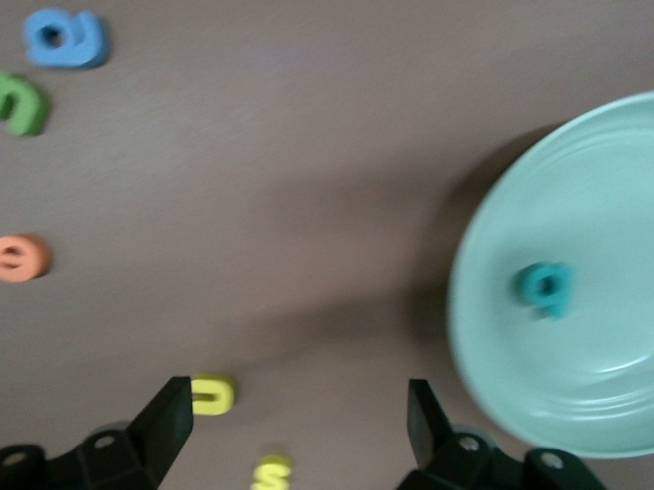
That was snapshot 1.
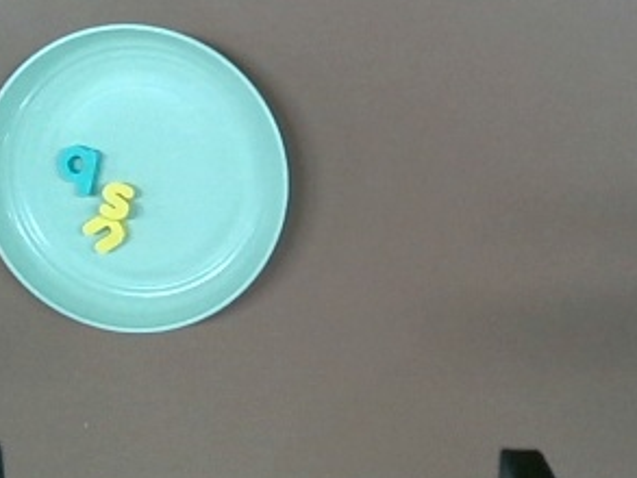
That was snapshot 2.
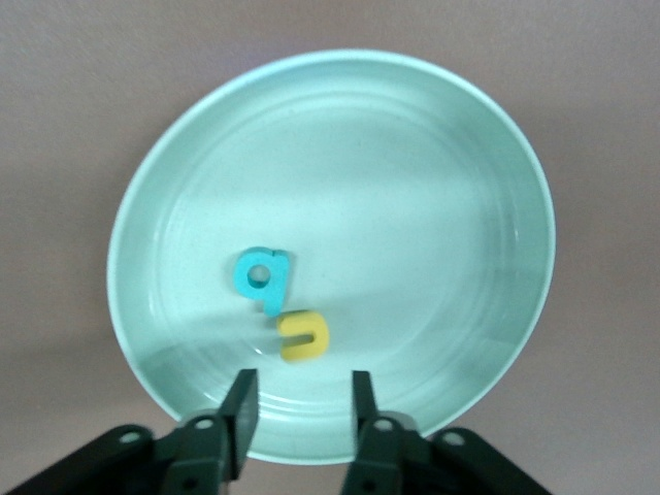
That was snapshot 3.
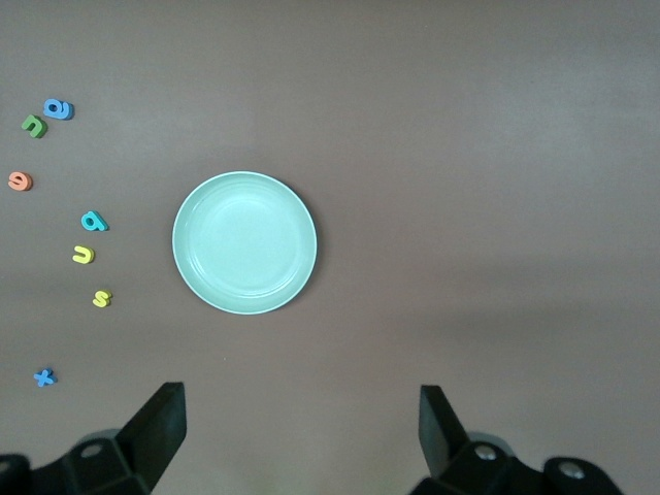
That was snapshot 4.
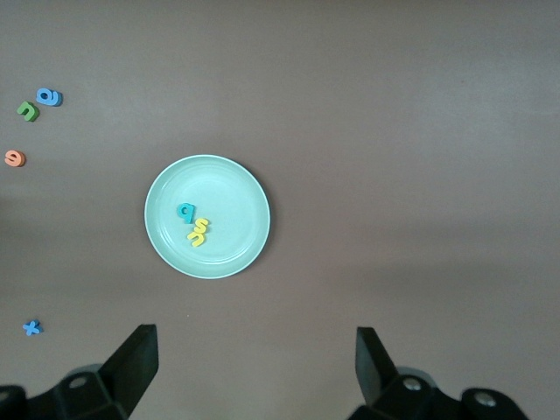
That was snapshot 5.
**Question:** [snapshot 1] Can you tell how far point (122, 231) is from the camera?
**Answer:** Close to 8.5 inches.

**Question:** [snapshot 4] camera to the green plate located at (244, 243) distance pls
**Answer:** Estimated at 22.3 inches.

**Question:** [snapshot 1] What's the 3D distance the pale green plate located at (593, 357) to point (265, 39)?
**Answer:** I'd say 10.1 inches.

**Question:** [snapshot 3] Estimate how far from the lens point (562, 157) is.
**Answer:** 7.9 inches from the camera.

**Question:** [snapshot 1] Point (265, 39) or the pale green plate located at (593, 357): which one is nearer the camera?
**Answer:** Point (265, 39) is closer to the camera.

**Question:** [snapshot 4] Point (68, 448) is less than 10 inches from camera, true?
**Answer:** no

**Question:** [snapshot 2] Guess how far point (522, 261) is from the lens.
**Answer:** I'd say 22.2 inches.

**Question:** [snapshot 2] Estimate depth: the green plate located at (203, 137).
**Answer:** 21.3 inches, roughly.

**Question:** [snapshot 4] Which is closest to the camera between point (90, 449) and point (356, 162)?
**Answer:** Closer: point (90, 449)

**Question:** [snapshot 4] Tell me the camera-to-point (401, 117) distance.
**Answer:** It's roughly 21.3 inches from the lens.

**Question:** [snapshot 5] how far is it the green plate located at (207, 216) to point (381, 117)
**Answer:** It comes to 12.4 inches.

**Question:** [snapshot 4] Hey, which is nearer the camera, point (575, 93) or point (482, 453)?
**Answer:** Looks like point (482, 453).

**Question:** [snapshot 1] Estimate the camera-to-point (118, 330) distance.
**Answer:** Somewhere near 9.0 inches.

